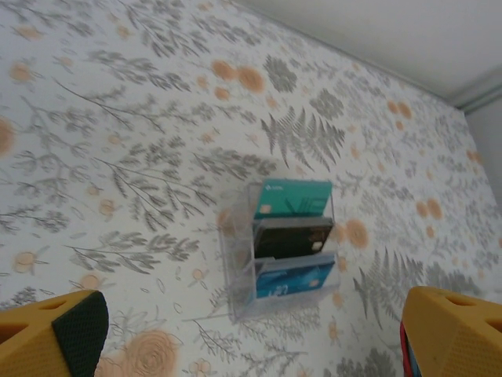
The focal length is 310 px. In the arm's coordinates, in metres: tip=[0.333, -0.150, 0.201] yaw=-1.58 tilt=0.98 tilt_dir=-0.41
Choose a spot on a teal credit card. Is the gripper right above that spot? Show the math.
Teal credit card: at (285, 198)
Going straight down, the gripper lands at: (134, 320)
Error right in the picture ≈ 0.111 m
Error up in the picture ≈ 0.105 m
Picture right, in the arm's axes = (cos(yaw), sin(yaw)) = (cos(-1.58), sin(-1.58)) = (-0.009, -1.000)
Picture up, in the arm's axes = (-sin(yaw), cos(yaw)) = (1.000, -0.009)
Move = error right · picture right + error up · picture up = 0.111 · (-0.009, -1.000) + 0.105 · (1.000, -0.009) = (0.104, -0.112) m
Goal = tip + move = (0.333, -0.150) + (0.104, -0.112) = (0.437, -0.262) m
Distance to move = √(0.104² + (-0.112)²) = 0.153 m
Lined up (within 0.02 m)? 0.153 ≥ 0.02, so no
